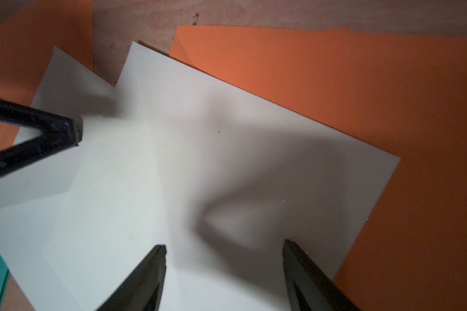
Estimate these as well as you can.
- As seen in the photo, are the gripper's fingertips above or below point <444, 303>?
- Above
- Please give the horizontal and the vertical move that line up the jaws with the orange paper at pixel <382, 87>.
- 8.4 cm to the right, then 7.6 cm up
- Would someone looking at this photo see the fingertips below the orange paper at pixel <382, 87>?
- Yes
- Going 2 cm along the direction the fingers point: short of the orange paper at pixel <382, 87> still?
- Yes
